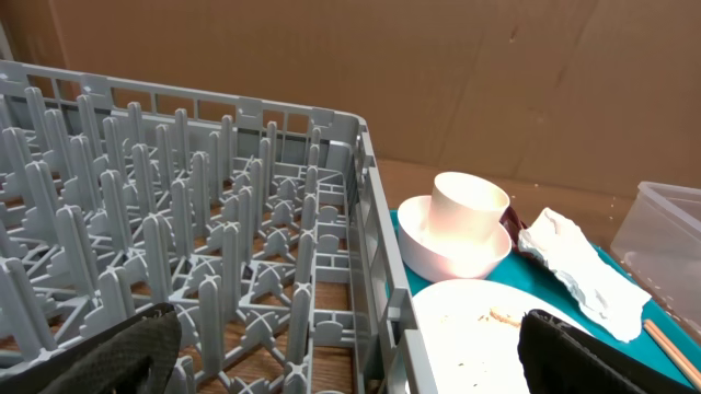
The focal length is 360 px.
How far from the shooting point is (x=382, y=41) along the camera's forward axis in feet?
1.72

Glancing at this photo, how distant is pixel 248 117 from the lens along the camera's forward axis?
0.47 meters

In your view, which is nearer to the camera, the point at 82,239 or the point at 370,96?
the point at 82,239

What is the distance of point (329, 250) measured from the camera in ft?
1.16

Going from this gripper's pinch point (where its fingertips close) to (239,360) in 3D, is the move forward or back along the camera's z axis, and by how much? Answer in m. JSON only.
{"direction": "forward", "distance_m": 0.156}

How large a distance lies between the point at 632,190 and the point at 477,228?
1.697ft

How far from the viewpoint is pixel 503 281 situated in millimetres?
380

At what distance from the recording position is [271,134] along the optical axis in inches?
17.15

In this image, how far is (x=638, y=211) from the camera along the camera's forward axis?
1.436 ft

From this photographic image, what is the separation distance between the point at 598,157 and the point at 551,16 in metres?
0.27

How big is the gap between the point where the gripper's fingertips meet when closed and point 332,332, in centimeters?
18.5

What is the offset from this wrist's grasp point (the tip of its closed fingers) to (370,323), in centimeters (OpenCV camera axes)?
(1.4, 4.9, 13.9)

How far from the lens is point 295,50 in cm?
53.6

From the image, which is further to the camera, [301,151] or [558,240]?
[301,151]

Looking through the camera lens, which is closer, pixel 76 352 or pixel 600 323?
pixel 76 352

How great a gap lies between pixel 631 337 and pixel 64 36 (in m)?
0.83

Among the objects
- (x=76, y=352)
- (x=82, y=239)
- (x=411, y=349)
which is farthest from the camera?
(x=82, y=239)

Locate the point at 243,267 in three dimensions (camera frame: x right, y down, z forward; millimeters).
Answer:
(-95, 62, 314)

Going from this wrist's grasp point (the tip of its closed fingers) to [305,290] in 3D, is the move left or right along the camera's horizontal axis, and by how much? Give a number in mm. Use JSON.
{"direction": "left", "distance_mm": 25}

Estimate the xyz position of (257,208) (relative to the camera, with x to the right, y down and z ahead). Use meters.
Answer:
(-0.092, 0.010, 0.353)

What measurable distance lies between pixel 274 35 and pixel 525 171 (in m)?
0.48

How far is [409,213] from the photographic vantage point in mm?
386

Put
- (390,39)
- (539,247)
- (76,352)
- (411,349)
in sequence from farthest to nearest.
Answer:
(390,39) → (539,247) → (411,349) → (76,352)

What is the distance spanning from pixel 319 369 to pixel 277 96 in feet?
1.43

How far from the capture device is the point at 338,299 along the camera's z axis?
0.32 meters

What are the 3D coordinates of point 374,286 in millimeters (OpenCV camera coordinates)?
(16, 61, 245)

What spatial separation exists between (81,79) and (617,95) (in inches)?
30.52
